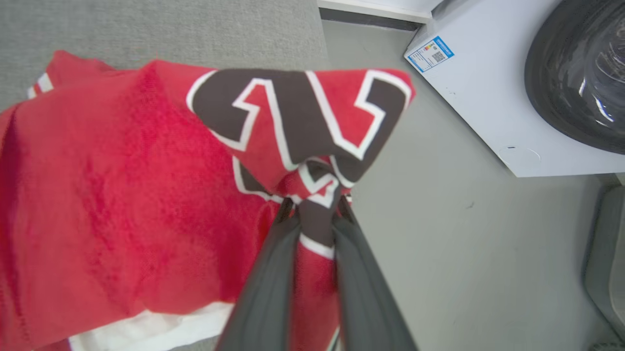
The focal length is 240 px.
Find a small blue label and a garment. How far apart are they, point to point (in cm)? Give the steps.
Small blue label: at (430, 54), depth ≈ 71.8 cm
Garment: at (121, 194), depth ≈ 13.0 cm
Gap across the image ≈ 59.4 cm
Depth gap = 71.8 − 13.0 = 58.8 cm
Straight-line distance = √(gap across the image² + depth gap²) = √(59.4² + 58.8²) = 83.6 cm
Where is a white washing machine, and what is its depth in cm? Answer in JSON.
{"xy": [488, 98], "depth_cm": 72.8}
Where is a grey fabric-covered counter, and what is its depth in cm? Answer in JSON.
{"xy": [171, 24], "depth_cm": 16.8}
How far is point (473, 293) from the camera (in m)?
0.704
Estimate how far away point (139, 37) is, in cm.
15.8
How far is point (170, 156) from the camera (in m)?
0.137
